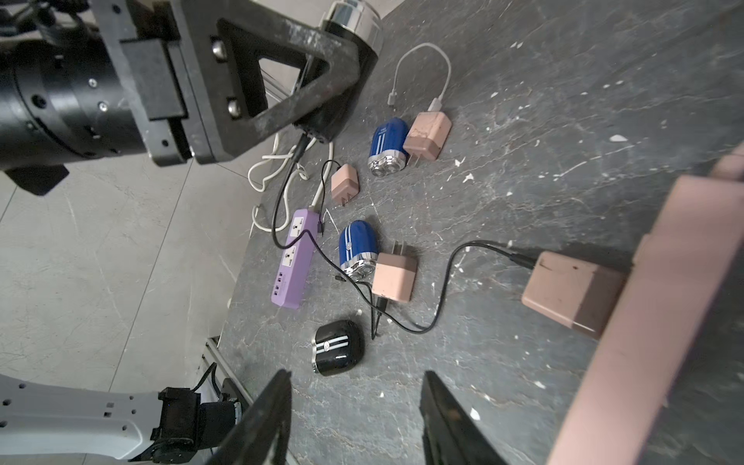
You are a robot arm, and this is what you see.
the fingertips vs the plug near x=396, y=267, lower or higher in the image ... lower
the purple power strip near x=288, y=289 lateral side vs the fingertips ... left
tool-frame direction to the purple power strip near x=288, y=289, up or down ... down
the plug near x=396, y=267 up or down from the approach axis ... down
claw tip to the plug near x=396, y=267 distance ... 0.193 meters
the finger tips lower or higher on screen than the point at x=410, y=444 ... higher
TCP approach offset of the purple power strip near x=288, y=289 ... 0.280 meters
